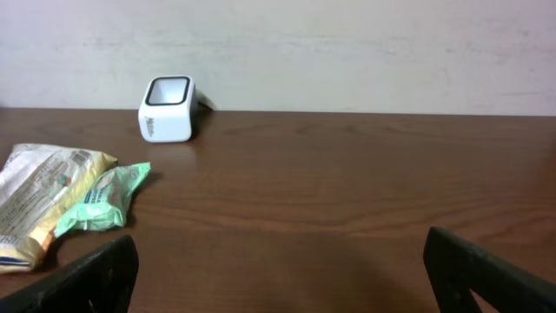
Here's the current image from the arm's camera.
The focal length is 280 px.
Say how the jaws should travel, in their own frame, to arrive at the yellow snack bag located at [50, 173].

The hand-frame displacement from the fingertips to the yellow snack bag located at [50, 173] is 26.8 centimetres to the left, 8.6 centimetres down and 21.9 centimetres forward.

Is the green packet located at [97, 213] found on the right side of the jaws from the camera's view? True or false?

False

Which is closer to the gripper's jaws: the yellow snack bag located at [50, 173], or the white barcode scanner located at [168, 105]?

Pretty sure it's the yellow snack bag.

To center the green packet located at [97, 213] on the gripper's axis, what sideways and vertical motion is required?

In the gripper frame, pointing the fingers straight at the green packet located at [97, 213] calls for a shift of 19.4 centimetres to the left and 11.3 centimetres down.

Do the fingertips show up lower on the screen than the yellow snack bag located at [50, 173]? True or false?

True.

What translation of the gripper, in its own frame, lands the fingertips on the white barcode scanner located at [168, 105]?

You'd move 18.3 centimetres to the left, 5.0 centimetres down and 39.5 centimetres forward.

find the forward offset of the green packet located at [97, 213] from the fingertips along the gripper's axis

17.7 centimetres.

